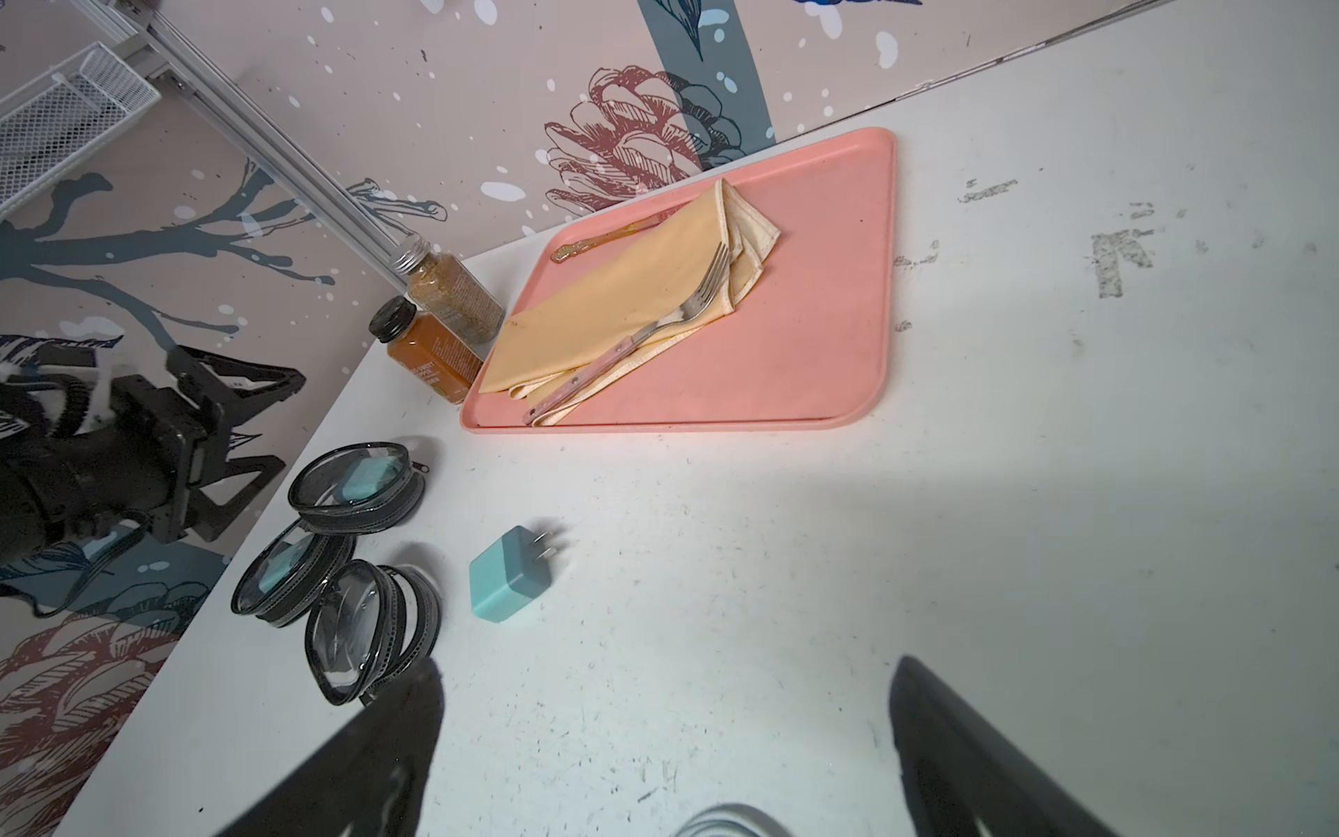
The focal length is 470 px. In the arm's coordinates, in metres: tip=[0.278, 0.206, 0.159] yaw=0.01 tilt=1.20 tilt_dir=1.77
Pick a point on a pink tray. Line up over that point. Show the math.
Pink tray: at (788, 364)
Where the gripper would land: (825, 761)
Gap right in the picture ~ 0.020 m (measured in the arm's xy plane; from this camera angle, the point appears left of the landing spot)
Gap up in the picture ~ 0.202 m
Picture right, in the arm's axes = (cos(yaw), sin(yaw)) = (cos(0.01), sin(0.01)) = (1.000, 0.010)
Picture up, in the arm's axes = (-sin(yaw), cos(yaw)) = (-0.010, 1.000)
Move = gap right * picture right + gap up * picture up = 0.020 * (1.000, 0.010) + 0.202 * (-0.010, 1.000) = (0.018, 0.202) m
Target = tip + move = (0.278, 0.206) + (0.018, 0.202) = (0.296, 0.408) m
Distance to move = sqrt(0.018**2 + 0.202**2) = 0.203 m
Lined up to begin with (within 0.02 m)? 0.203 >= 0.02, so no
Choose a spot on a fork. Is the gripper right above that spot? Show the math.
Fork: at (713, 280)
Where the gripper would land: (825, 761)
Gap right in the picture ~ -0.020 m
Gap up in the picture ~ 0.291 m
Picture right, in the arm's axes = (cos(yaw), sin(yaw)) = (cos(0.01), sin(0.01)) = (1.000, 0.010)
Picture up, in the arm's axes = (-sin(yaw), cos(yaw)) = (-0.010, 1.000)
Move = gap right * picture right + gap up * picture up = -0.020 * (1.000, 0.010) + 0.291 * (-0.010, 1.000) = (-0.023, 0.291) m
Target = tip + move = (0.278, 0.206) + (-0.023, 0.291) = (0.255, 0.497) m
Distance to move = sqrt((-0.023)**2 + 0.291**2) = 0.292 m
Lined up (within 0.02 m)? 0.292 >= 0.02, so no
